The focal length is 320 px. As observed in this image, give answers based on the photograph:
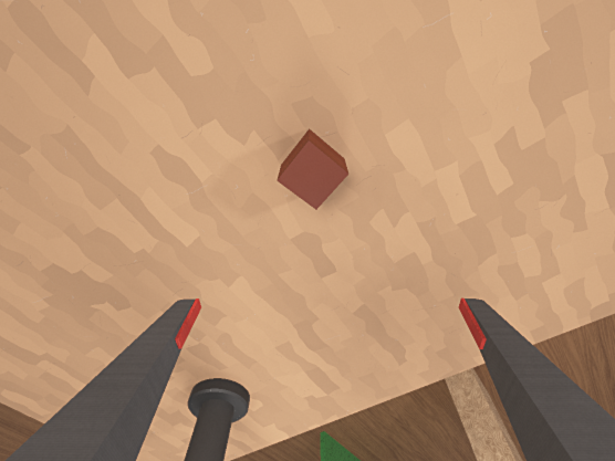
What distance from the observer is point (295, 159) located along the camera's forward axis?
0.263 m

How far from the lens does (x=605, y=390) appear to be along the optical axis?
1774 mm

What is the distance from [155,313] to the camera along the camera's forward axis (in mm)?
407

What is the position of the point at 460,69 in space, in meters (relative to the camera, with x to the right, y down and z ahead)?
(0.129, -0.135, 0.266)

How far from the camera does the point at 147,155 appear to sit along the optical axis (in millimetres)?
308

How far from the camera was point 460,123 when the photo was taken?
0.287 m

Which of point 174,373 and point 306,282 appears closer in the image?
point 306,282

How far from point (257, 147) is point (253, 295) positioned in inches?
7.14

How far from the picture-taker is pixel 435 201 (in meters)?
0.326

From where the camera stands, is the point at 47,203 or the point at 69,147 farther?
the point at 47,203

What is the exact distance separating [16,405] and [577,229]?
81.3 cm

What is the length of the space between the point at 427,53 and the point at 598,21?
135 mm

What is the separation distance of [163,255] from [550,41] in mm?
416

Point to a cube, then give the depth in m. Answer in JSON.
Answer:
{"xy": [312, 170], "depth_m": 0.267}

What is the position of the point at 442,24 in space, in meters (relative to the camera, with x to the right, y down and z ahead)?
(0.107, -0.161, 0.252)

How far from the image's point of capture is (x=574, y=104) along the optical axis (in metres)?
0.277

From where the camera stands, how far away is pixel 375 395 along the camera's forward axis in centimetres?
49.0

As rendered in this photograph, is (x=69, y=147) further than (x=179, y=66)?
Yes
